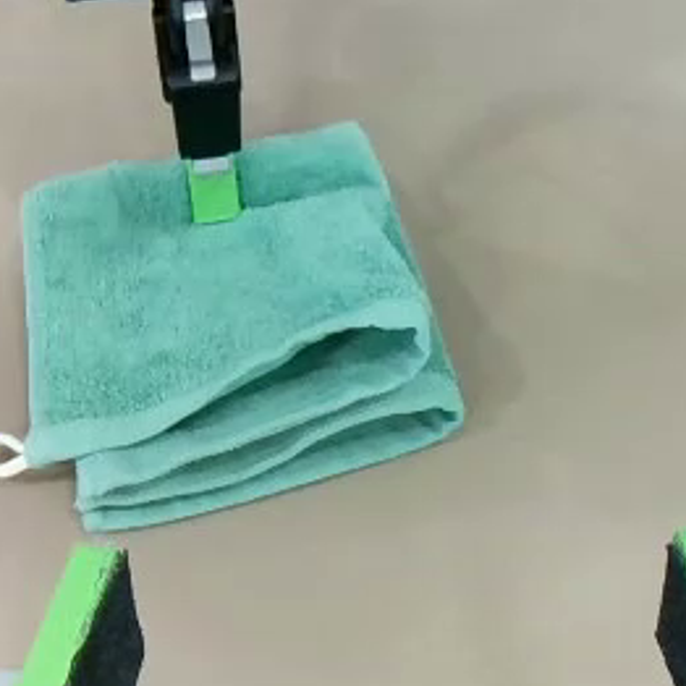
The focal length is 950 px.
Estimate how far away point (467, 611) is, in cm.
35.2
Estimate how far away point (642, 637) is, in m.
0.34
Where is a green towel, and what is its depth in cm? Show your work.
Position in the image: (218, 365)
Opposite edges: (29, 371), (420, 273)
Size in the image = sqrt((420 - 29)**2 + (371 - 273)**2) = 403 px
Actual size ~ 17.4 cm
Depth = focal length * actual size / size in the image = 950 * 17.4 / 403 = 41.0 cm
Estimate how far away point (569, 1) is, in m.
0.57
